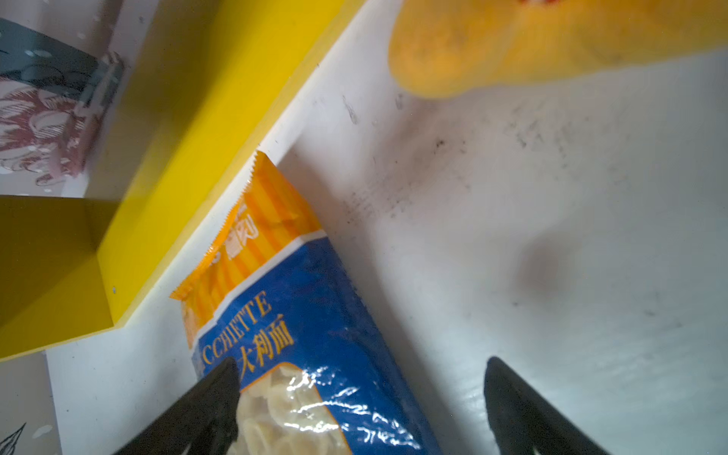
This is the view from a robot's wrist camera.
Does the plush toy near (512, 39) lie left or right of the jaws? Right
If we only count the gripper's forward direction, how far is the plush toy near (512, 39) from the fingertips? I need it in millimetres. 25 millimetres
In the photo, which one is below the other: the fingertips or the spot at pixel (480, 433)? The spot at pixel (480, 433)
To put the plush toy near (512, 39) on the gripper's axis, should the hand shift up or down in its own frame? Up
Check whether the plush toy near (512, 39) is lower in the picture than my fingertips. No
